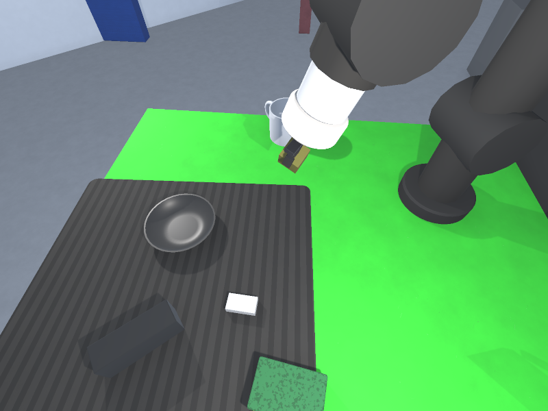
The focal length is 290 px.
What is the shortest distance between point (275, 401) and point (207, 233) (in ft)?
0.946

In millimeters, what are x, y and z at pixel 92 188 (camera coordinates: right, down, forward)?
(-408, -39, 643)

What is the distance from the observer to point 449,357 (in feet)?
1.423

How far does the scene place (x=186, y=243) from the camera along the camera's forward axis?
21.61 inches

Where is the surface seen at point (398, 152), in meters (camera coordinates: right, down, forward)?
(0.306, -0.131, 0.705)

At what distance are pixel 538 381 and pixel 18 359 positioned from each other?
77.4cm

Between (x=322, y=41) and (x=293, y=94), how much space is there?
0.267 ft

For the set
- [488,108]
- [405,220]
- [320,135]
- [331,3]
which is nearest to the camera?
[331,3]

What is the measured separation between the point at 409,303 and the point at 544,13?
424 mm

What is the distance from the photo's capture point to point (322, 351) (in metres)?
0.440

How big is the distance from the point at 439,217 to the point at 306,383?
394 mm

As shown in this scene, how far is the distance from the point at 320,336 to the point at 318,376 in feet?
0.231

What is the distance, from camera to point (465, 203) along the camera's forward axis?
56.5 centimetres

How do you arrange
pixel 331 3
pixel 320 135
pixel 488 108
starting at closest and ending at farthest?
pixel 331 3 < pixel 320 135 < pixel 488 108

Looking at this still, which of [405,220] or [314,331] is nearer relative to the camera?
[314,331]

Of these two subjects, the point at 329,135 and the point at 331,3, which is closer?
the point at 331,3

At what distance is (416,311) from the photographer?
475mm

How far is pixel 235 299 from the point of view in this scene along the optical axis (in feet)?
1.555

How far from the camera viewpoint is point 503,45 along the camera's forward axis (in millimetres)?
386

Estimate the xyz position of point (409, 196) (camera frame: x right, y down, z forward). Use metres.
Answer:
(0.274, -0.017, 0.580)

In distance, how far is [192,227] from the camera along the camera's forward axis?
57.2 centimetres

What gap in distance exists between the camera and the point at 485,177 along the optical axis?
25.69 inches

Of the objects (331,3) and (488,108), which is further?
(488,108)
